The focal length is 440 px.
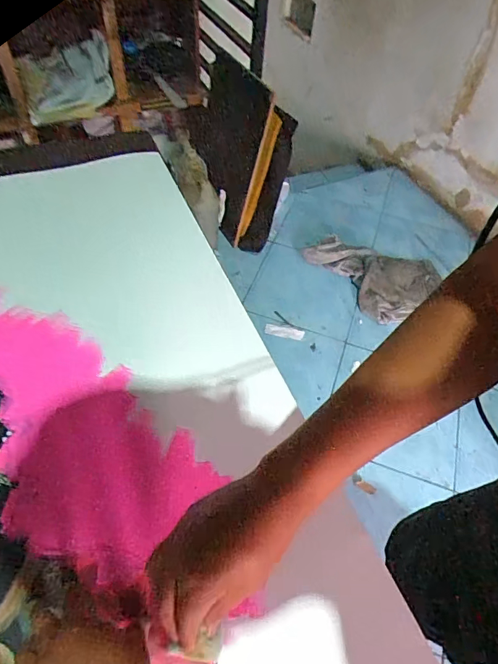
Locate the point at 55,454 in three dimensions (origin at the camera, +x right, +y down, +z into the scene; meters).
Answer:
(-0.210, 0.133, 0.478)

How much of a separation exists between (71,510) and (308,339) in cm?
115.0

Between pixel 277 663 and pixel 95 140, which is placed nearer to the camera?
pixel 277 663

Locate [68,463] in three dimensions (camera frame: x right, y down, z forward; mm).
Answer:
(-194, 142, 475)

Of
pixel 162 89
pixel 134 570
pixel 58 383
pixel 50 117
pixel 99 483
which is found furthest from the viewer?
pixel 162 89

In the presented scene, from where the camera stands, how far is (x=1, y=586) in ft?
1.298

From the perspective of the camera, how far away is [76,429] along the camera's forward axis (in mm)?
495

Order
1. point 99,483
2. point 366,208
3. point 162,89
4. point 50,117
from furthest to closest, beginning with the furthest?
point 366,208 > point 162,89 > point 50,117 > point 99,483

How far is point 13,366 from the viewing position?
1.750ft

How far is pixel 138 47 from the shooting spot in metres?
1.626

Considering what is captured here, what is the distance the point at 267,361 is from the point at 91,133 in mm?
1533

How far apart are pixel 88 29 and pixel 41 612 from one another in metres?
1.692

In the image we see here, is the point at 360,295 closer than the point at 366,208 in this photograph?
Yes

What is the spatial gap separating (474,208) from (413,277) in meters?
0.473

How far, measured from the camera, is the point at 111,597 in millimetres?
400

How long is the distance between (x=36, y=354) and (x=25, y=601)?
0.272 m

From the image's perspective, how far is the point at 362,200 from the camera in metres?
1.954

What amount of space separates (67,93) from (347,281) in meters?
1.202

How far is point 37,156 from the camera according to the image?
67.18 inches

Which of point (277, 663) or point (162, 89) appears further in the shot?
point (162, 89)

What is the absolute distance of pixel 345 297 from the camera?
1.605m

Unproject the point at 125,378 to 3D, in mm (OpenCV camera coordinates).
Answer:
(-148, 55, 527)

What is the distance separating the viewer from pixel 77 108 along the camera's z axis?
1574 millimetres
